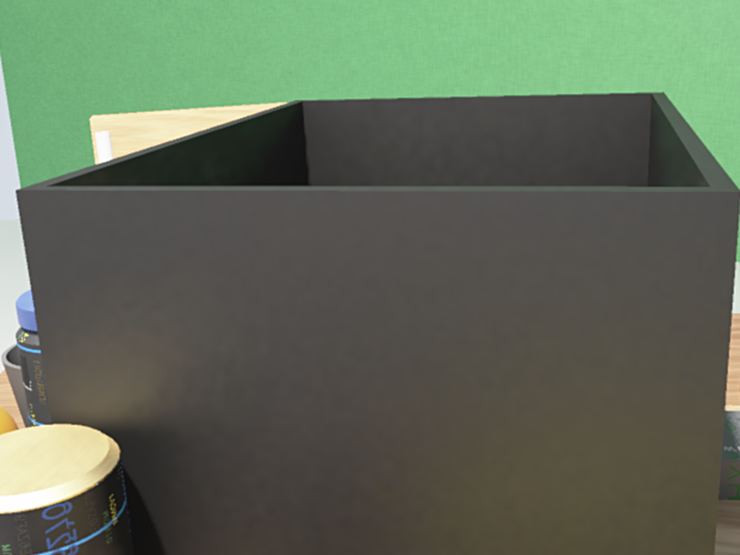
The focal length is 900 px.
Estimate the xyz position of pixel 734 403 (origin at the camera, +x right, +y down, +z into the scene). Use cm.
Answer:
(27.1, 9.3, 67.0)

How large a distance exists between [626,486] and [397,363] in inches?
4.20

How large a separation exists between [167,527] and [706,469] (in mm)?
246

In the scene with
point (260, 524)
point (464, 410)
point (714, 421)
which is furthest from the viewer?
point (260, 524)

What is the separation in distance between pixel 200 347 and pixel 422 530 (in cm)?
12.7

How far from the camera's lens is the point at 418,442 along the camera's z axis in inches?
15.26

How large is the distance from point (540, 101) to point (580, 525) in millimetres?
416

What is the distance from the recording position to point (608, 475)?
372 millimetres

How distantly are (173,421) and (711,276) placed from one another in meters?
0.240

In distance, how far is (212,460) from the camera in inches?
16.33

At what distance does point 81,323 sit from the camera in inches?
16.15

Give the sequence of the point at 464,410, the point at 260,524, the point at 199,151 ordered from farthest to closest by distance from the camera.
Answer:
the point at 199,151 → the point at 260,524 → the point at 464,410

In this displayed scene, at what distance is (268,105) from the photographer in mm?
1815

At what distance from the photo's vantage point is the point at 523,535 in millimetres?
388

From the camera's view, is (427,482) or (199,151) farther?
(199,151)

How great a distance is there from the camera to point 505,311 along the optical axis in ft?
1.187

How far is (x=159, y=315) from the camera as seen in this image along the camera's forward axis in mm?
400

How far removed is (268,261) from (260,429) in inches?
3.11

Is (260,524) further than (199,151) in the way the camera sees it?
No

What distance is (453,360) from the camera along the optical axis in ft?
1.224

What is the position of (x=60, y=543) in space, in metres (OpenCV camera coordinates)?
(-0.126, 0.108, 0.367)

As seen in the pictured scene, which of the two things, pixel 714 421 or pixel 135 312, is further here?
pixel 135 312

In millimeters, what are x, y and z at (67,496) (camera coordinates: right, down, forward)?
(-122, 88, 365)
